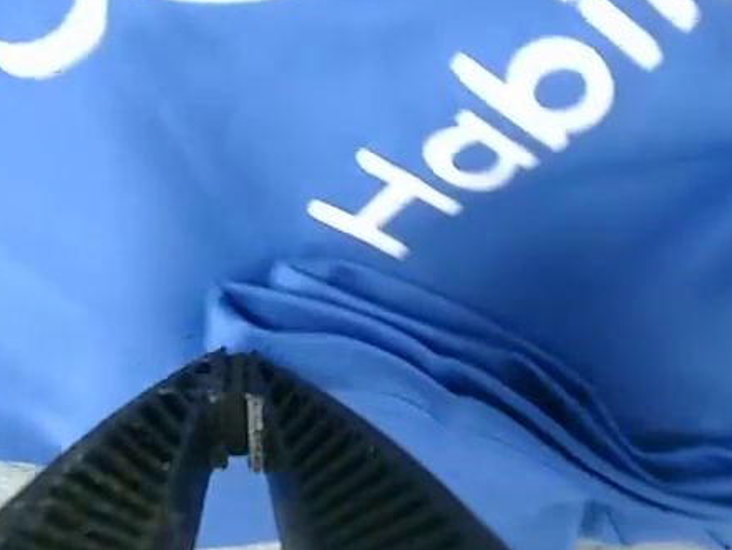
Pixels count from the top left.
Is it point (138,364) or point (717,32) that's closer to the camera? point (717,32)
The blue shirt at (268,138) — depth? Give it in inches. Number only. 5.1
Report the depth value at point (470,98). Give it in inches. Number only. 4.9
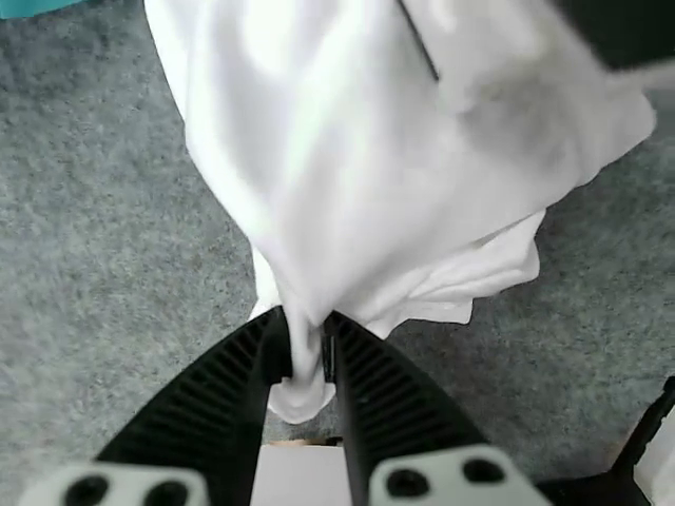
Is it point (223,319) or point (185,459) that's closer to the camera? point (185,459)
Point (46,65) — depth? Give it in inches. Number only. 7.9
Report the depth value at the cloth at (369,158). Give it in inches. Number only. 6.2
